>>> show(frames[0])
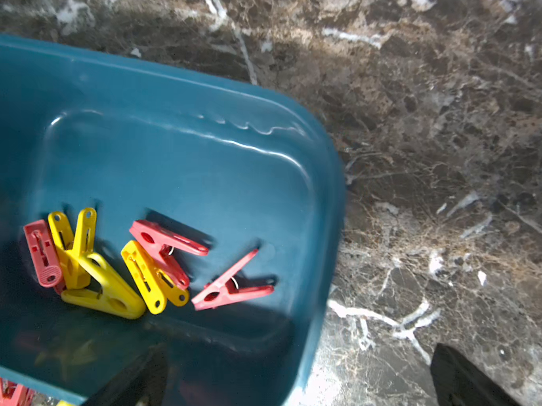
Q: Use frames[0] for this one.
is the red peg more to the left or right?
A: left
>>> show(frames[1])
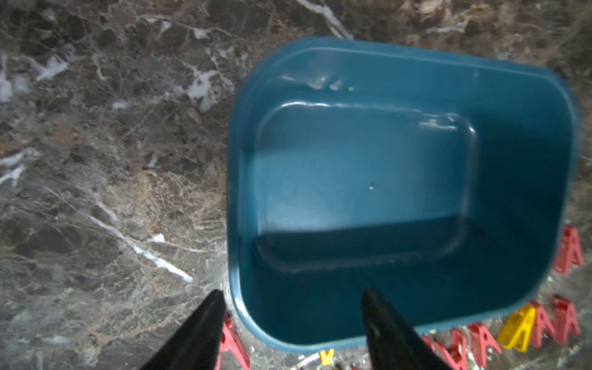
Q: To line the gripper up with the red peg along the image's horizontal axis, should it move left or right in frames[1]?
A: right
